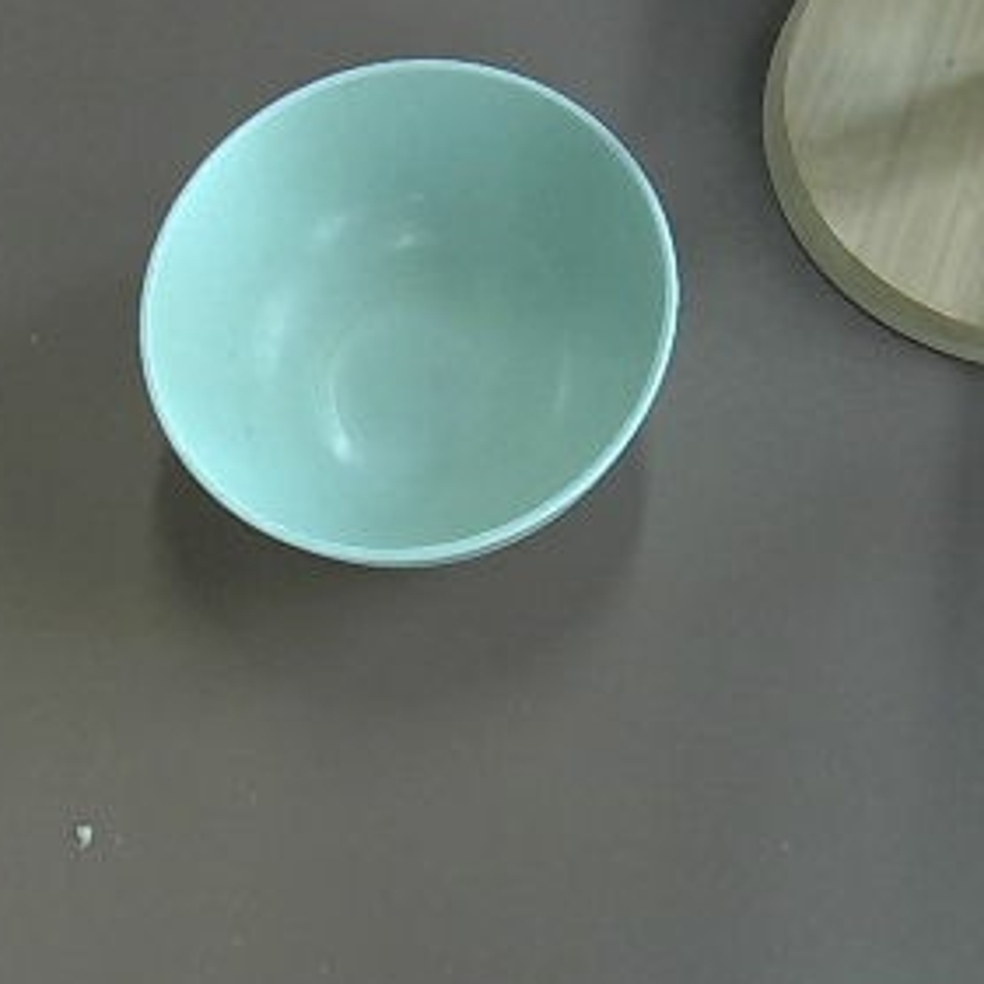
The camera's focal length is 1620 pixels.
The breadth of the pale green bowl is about 13.4cm.
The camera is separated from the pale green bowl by 45.1cm.
